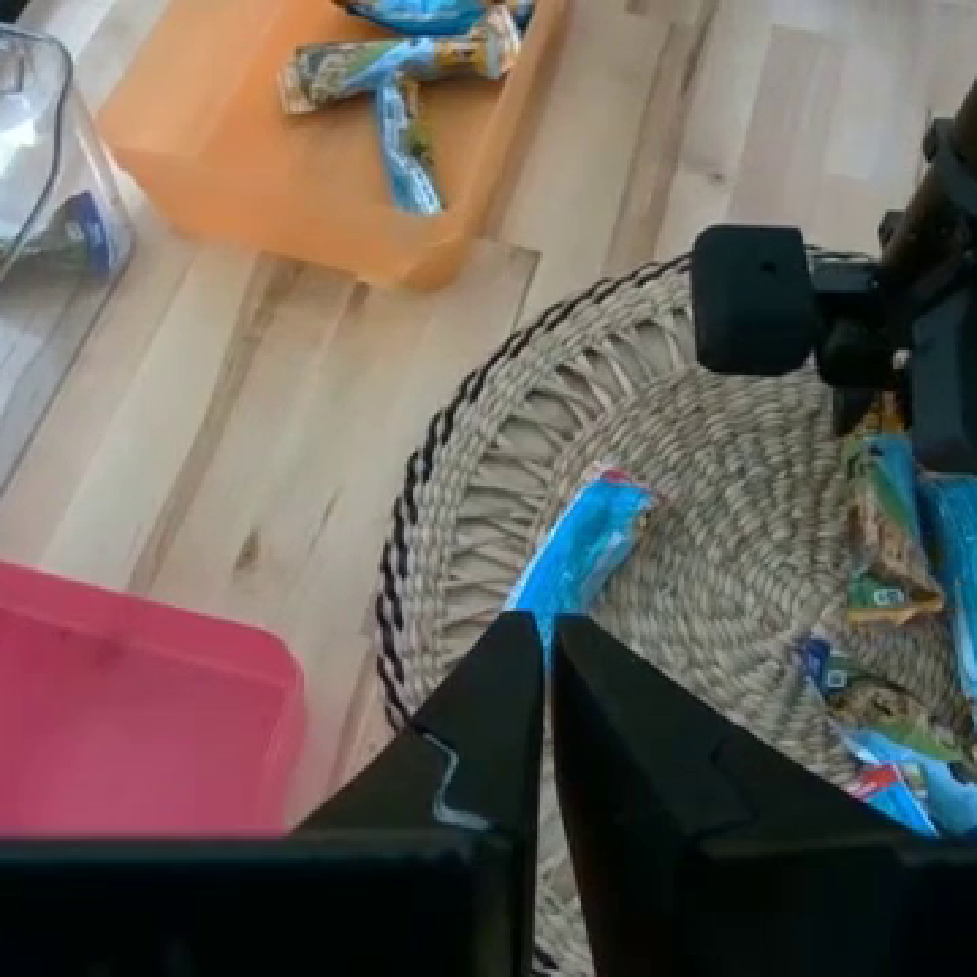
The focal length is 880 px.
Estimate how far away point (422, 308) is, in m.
0.444
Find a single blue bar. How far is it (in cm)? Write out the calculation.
Location: (571, 554)
Edges: (546, 534), (607, 579)
Size in pixels = √((607 − 546)² + (579 − 534)²) = 76 px
Actual size ≈ 3.2 cm
Distance = focal length × actual size ÷ size in pixels = 880 × 3.2 ÷ 76 = 37.1 cm
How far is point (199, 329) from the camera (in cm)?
44.5
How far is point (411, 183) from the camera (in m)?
0.442
